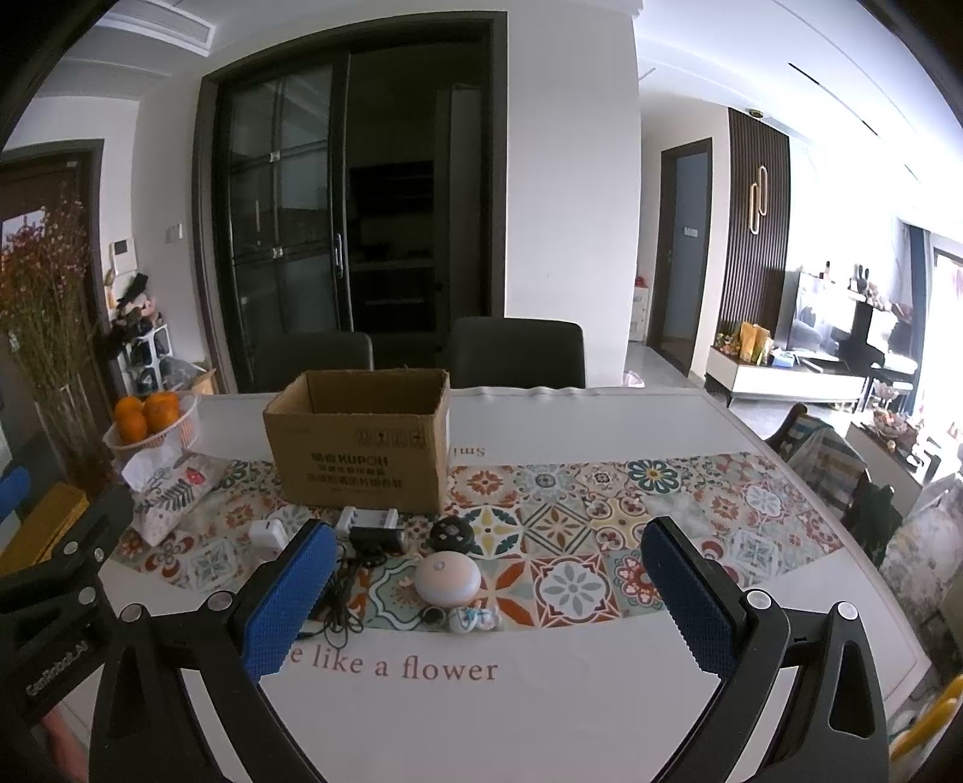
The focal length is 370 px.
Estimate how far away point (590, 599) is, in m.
0.360
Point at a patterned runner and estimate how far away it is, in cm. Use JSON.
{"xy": [572, 542], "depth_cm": 43.8}
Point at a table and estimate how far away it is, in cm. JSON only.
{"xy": [602, 711], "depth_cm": 24.2}
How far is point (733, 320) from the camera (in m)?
2.351
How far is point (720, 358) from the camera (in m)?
2.313
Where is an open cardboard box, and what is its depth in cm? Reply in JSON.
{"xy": [362, 464], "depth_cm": 43.4}
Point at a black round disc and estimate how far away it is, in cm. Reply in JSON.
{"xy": [453, 533], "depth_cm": 41.7}
